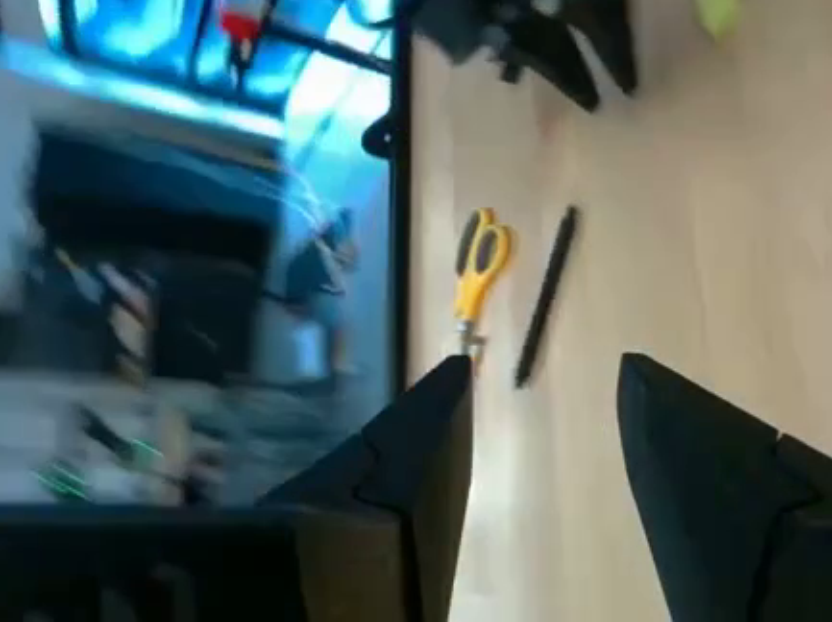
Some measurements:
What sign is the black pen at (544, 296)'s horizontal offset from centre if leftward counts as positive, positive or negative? negative
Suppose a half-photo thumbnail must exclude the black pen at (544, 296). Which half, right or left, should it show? left
